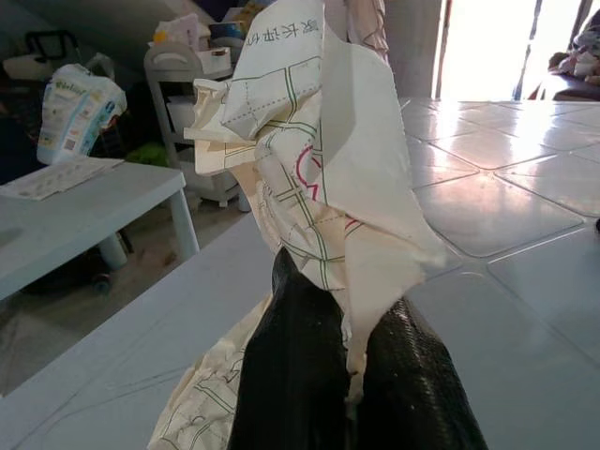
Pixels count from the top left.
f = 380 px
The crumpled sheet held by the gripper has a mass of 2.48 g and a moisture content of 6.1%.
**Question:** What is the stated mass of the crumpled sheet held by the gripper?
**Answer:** 2.48 g

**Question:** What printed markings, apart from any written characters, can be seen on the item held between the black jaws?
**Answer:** Green lines, dashed lines and red curved marks

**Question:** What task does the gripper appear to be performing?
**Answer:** The gripper appears to be holding and lifting a crumpled, torn piece of paper.

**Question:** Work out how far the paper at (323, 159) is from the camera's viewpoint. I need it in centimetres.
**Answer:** The distance between the lens and the paper at (323, 159) is 7.2 centimeters.

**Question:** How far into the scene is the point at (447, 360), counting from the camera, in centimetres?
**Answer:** In camera coordinates, the point at (447, 360) has a depth of 6.3 centimeters.

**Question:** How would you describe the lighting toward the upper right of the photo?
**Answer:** Very bright and overexposed

